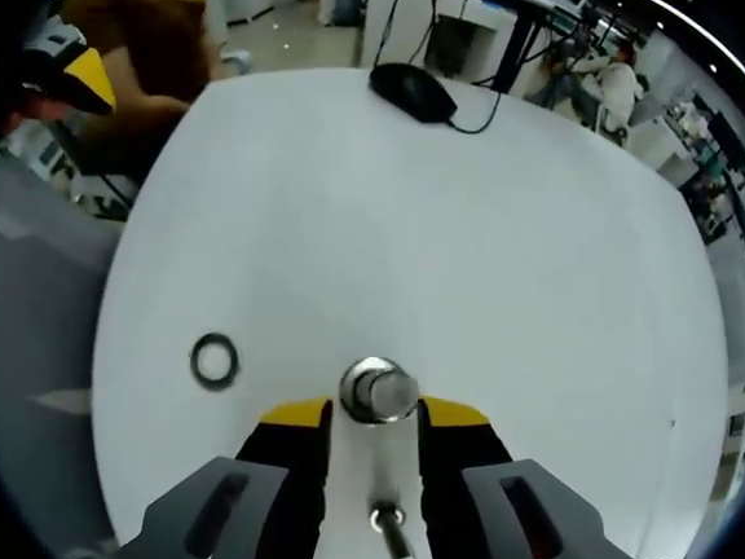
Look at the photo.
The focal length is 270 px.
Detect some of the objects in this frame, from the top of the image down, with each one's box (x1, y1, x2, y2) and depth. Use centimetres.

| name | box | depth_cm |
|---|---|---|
| black computer mouse | [370, 63, 457, 123] | 23.0 |
| dark metal ring | [190, 333, 241, 391] | 14.8 |

